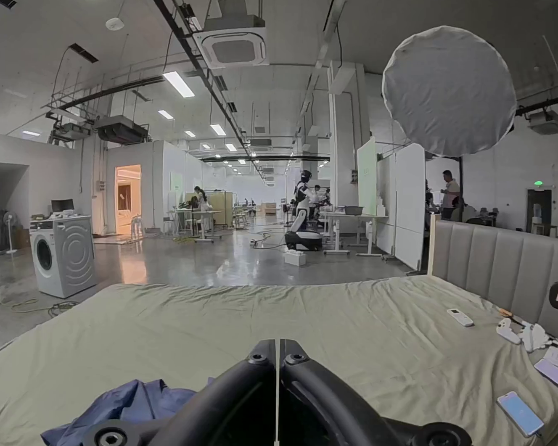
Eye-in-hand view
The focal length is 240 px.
Operator: please estimate depth for pixel [426, 228]
a. 275 centimeters
b. 1884 centimeters
c. 992 centimeters
d. 523 centimeters
Robot: a
Operator: Pixel [397, 176] is less than 700 centimeters from camera, true?
a. No
b. Yes
Robot: b
Operator: How far apart are pixel [80, 248] and pixel [229, 348] in real space, point to point?
a. 2123 centimeters
b. 243 centimeters
c. 1031 centimeters
d. 501 centimeters
Robot: b
Operator: Tell me if pixel [396, 109] is farther away than pixel [80, 248].
a. No
b. Yes
Robot: a
